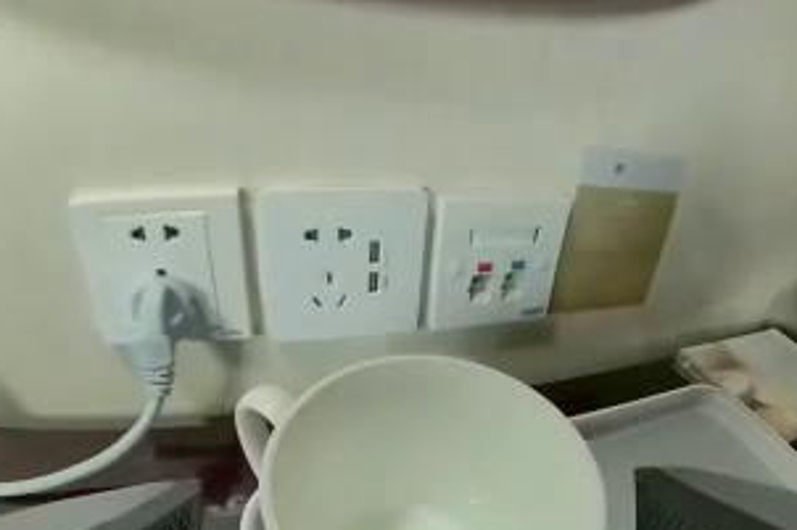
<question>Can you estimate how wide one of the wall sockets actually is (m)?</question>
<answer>Probably around 0.091 m.</answer>
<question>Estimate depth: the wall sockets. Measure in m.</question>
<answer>Maybe 0.210 m.</answer>
